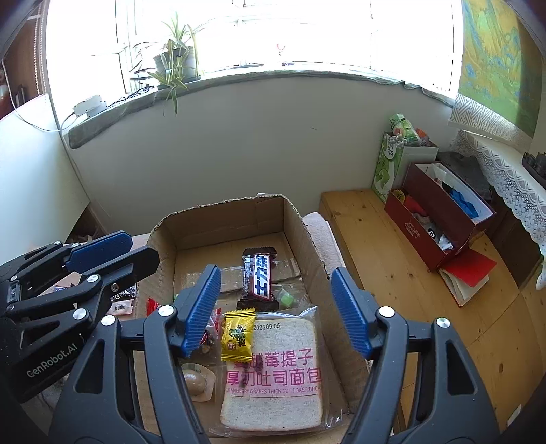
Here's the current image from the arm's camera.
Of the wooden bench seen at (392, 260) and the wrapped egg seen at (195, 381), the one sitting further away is the wooden bench.
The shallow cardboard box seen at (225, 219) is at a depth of 263 millimeters.
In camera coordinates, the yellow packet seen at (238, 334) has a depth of 145 millimeters.
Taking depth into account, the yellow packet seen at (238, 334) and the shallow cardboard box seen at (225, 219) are 151 millimeters apart.
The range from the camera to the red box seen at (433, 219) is 509 millimeters.
